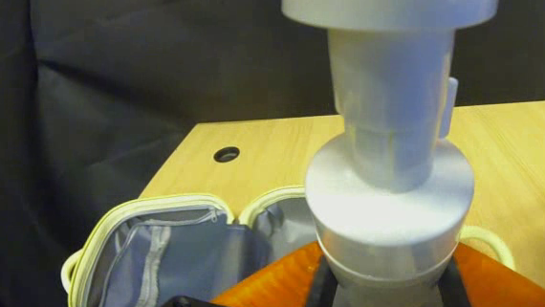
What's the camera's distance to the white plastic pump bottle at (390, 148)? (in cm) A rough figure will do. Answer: 6 centimeters.
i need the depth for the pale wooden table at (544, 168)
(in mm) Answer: 330 millimeters.
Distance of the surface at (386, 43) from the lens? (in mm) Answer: 46 millimeters.
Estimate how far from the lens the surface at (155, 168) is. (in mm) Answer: 739 millimeters.
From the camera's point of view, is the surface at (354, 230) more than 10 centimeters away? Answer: No.
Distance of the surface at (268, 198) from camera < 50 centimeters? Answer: Yes.
